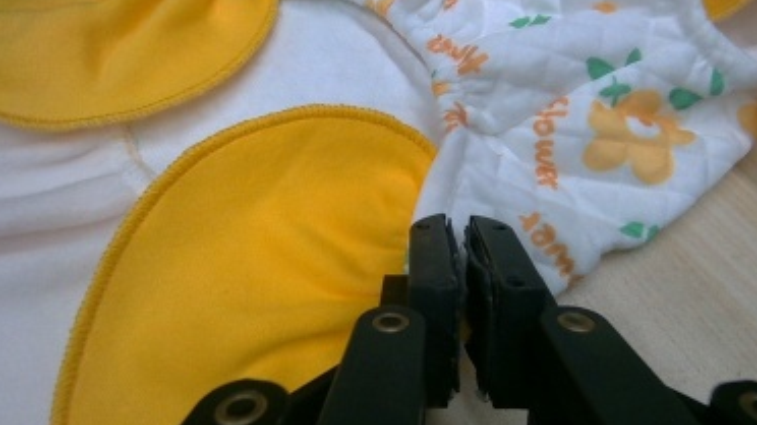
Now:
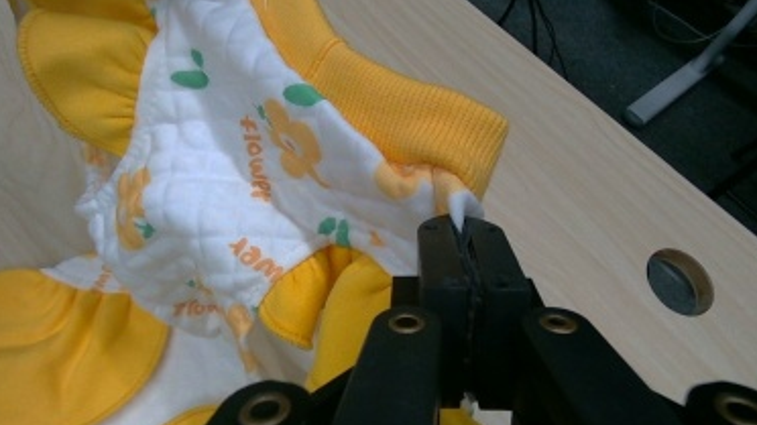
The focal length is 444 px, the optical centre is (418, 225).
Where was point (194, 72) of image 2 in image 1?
out of view
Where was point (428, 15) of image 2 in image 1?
out of view
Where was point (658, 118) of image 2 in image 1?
out of view
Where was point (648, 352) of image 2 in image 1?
out of view
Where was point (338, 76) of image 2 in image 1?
out of view
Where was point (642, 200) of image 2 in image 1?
out of view
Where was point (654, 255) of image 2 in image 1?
out of view
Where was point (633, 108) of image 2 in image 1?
out of view
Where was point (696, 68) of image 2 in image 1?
out of view
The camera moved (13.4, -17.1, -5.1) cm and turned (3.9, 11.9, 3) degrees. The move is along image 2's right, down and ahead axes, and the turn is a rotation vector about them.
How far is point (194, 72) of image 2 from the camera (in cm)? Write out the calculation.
In image 1: out of view, so can't triangulate
Depth by eye ~ 13.2 cm
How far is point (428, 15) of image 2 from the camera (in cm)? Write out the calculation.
In image 1: out of view, so can't triangulate
Depth by eye ~ 39.5 cm
